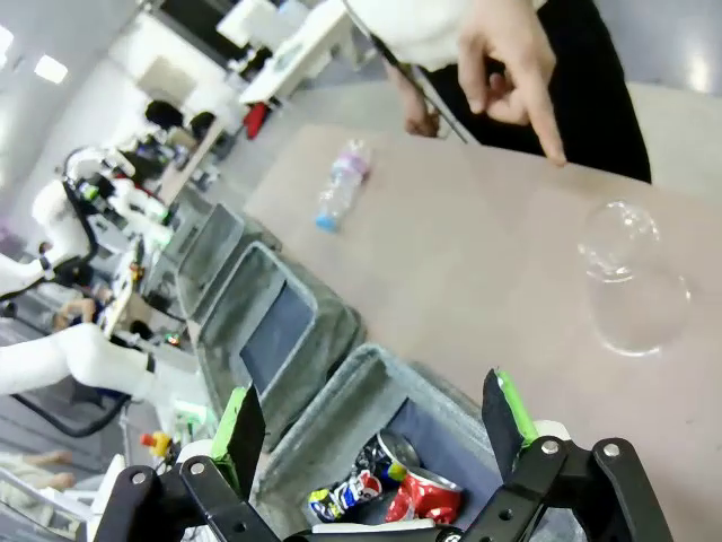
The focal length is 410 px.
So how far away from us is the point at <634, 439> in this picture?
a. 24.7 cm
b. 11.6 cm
a. 24.7 cm

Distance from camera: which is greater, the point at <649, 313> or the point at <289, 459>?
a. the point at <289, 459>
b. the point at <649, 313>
a. the point at <289, 459>

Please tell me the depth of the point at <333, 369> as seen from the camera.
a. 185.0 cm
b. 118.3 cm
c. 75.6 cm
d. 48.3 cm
d. 48.3 cm

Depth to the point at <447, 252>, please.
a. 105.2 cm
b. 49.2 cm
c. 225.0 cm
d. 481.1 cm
b. 49.2 cm

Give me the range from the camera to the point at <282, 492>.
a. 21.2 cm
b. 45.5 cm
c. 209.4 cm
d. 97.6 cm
b. 45.5 cm

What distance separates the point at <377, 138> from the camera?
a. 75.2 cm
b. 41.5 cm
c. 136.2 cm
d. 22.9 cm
a. 75.2 cm

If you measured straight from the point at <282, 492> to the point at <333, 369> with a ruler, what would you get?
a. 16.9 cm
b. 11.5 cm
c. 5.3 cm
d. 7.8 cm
a. 16.9 cm

